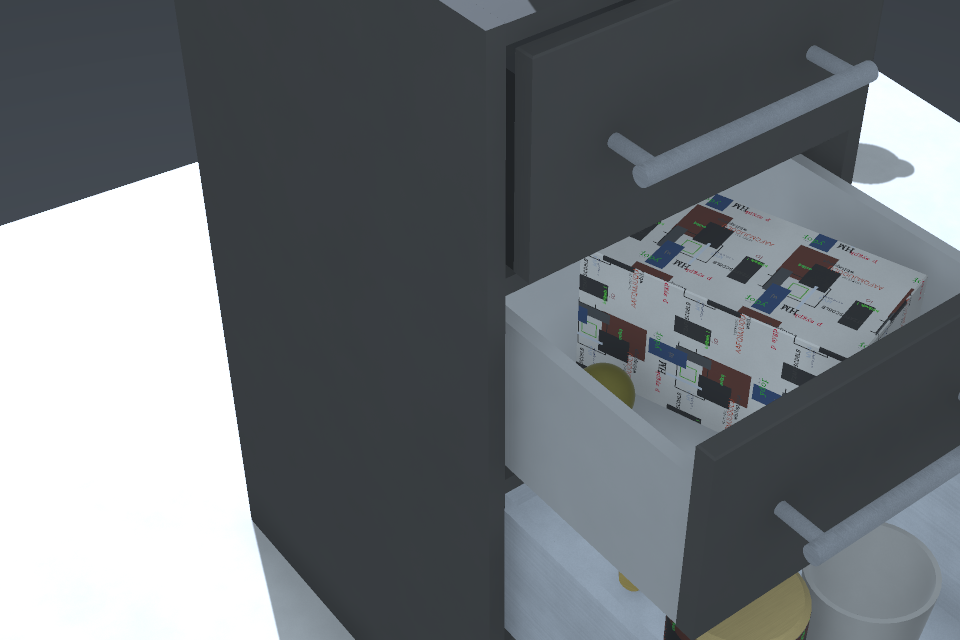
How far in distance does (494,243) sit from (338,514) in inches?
14.40

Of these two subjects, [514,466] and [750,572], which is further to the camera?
[514,466]

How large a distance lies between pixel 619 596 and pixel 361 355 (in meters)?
0.219

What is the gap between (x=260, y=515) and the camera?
1.183 m

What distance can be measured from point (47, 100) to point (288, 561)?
2.365 metres

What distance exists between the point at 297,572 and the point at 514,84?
576mm

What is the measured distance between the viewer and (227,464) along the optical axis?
1253mm

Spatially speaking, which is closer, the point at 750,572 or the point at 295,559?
the point at 750,572

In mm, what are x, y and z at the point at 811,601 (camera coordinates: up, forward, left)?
(-146, 810, -172)

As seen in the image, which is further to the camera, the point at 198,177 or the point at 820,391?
the point at 198,177

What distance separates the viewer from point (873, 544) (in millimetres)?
859

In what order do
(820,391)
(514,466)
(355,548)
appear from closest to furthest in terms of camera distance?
(820,391)
(514,466)
(355,548)

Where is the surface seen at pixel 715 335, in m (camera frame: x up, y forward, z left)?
(-0.008, 0.821, -0.124)

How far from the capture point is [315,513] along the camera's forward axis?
107.8 centimetres

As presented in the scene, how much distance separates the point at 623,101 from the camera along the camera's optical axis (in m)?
0.716

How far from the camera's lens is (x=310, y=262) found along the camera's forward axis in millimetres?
908

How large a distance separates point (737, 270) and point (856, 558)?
17.8cm

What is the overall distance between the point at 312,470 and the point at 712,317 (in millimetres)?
345

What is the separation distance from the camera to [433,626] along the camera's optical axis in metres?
0.980

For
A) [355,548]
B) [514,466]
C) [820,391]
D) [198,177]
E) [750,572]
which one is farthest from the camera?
[198,177]

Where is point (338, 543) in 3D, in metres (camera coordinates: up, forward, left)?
(-0.152, 1.063, 0.097)

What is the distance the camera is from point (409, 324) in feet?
2.728

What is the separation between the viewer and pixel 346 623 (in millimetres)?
1118
